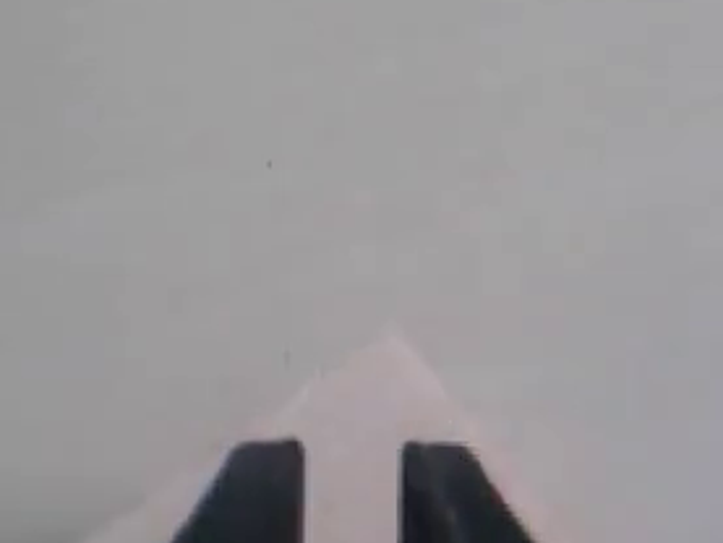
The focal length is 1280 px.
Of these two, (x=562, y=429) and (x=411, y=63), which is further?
(x=411, y=63)

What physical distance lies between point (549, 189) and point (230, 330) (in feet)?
0.338

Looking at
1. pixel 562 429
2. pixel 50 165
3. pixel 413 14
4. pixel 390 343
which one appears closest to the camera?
pixel 390 343

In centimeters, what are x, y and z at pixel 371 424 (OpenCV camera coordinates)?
(0.2, 3.0, 25.9)

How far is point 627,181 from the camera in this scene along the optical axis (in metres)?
0.381

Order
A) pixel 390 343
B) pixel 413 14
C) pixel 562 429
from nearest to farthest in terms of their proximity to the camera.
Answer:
1. pixel 390 343
2. pixel 562 429
3. pixel 413 14

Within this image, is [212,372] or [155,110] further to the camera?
[155,110]

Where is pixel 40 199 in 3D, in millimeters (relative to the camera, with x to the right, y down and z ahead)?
(-93, -21, 371)

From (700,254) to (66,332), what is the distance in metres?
0.180

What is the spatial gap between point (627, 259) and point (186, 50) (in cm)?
14.9

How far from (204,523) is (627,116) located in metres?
0.312

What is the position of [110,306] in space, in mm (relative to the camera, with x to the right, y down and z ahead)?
(-69, 10, 356)

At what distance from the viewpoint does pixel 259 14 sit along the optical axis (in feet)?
1.331

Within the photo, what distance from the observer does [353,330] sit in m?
0.355

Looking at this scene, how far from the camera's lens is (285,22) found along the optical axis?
0.404 m

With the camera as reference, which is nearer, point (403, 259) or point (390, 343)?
point (390, 343)

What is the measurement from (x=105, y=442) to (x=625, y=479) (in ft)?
0.444

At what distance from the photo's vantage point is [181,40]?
400 mm

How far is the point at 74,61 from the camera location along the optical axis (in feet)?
1.295

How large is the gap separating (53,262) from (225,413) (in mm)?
68

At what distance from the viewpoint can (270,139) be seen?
0.383m

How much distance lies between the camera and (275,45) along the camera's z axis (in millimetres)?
400

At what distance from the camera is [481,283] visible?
1.193 feet
